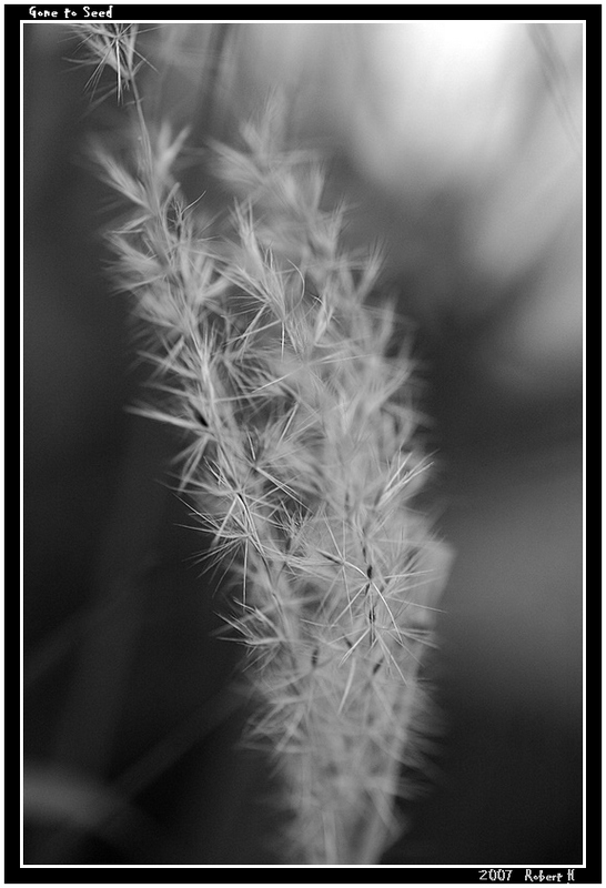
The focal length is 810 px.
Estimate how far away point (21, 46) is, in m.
0.17
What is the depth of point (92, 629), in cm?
18.5
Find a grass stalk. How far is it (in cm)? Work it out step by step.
Pixel: (290, 456)
Opposite edges: (130, 30), (383, 849)
Apparent span = sqrt((383 - 130)^2 + (849 - 30)^2) = 857 px
Physical span: about 14.0 cm
Distance from the camera = focal length * physical span / apparent span = 810 * 14.0 / 857 = 13.2 cm
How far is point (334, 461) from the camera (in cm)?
12.5
